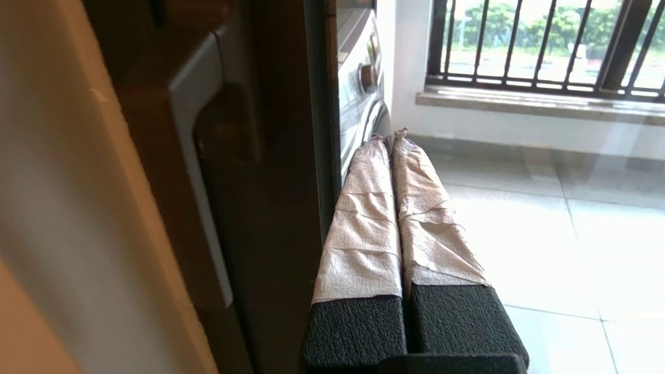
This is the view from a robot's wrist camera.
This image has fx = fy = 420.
Prompt: The spot at pixel (x=545, y=218) vs the spot at pixel (x=524, y=296): is the first one nearer the camera?
Response: no

Prompt: How far does the spot at pixel (x=558, y=371) lie from the point of view of this shot in m? Digits only.
Response: 1.20

Prompt: Estimate depth: the spot at pixel (x=591, y=242). Answer in m. Digits only.
Response: 1.56

Prompt: From the camera, how far is the spot at pixel (x=582, y=236) in m? Digits only.
Response: 1.58

Prompt: How far is the spot at pixel (x=545, y=218) away from the spot at pixel (x=582, y=236) in m? Digits only.
Response: 0.15

